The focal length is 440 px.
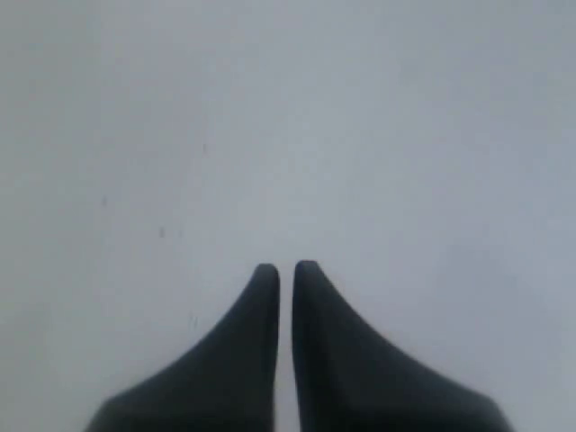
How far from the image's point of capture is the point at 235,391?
0.192 feet

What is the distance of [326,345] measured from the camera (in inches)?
3.01

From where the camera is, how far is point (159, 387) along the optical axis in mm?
60

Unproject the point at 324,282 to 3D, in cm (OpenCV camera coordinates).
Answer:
(0.9, 2.0, 10.3)

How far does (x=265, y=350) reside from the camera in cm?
7.6

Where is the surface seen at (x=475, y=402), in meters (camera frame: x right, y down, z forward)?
(0.024, 0.026, 0.057)

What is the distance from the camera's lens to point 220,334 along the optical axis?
0.08m

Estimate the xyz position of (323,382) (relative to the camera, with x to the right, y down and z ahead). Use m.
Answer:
(0.006, 0.028, 0.067)

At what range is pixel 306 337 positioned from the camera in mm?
89

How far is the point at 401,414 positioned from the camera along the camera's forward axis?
2.04 inches

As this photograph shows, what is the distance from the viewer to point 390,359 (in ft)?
0.23

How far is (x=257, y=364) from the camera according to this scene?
2.72 inches
